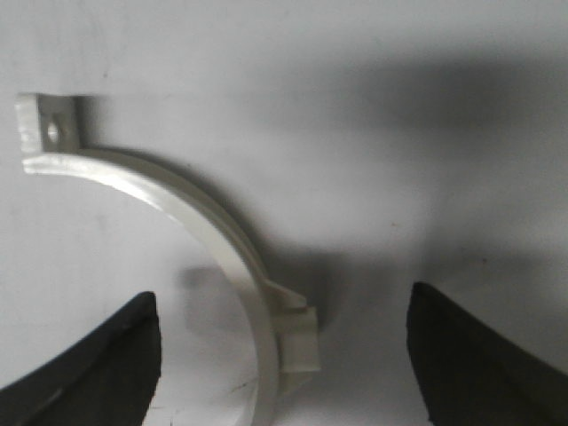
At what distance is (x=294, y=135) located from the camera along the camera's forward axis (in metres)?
0.135

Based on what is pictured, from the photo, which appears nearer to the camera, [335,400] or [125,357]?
[125,357]

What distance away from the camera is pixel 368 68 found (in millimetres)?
132

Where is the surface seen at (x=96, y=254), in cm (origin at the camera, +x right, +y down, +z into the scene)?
(-6.0, 1.7, 14.2)

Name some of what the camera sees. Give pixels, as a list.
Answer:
- half-ring clamp (214, 240)

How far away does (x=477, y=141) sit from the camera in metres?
0.135

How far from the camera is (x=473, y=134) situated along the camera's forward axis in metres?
0.134

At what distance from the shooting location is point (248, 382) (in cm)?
14.7

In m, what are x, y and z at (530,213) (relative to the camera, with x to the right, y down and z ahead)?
(0.078, 0.003, 0.137)

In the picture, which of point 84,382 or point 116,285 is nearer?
point 84,382

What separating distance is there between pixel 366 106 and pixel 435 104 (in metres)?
0.021

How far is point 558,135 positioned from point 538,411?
100mm

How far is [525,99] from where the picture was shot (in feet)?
0.435

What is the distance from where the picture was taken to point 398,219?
0.138 m

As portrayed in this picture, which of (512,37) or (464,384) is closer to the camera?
(464,384)

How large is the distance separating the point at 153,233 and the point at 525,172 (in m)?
0.118

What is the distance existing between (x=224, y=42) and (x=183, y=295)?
0.264 feet

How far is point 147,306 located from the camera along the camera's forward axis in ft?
0.338
